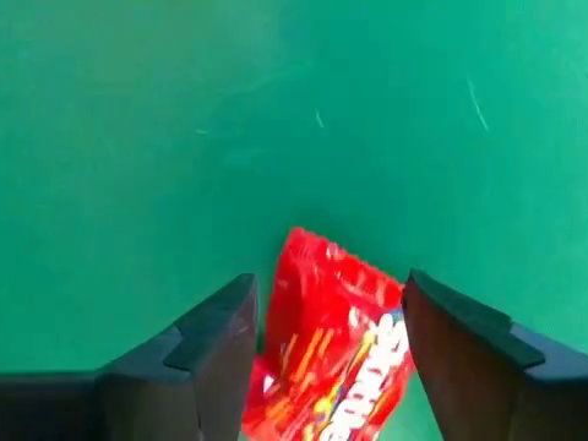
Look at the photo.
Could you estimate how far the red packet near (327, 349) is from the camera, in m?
~0.120m
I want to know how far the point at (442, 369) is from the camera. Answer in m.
~0.082m
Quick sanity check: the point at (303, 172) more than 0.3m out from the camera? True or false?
false
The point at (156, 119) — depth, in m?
~0.121m
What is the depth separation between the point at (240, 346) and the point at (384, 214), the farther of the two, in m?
~0.048m
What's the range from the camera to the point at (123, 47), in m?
~0.117m
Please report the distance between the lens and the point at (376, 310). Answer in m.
~0.121m
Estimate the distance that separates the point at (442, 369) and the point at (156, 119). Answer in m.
~0.103m
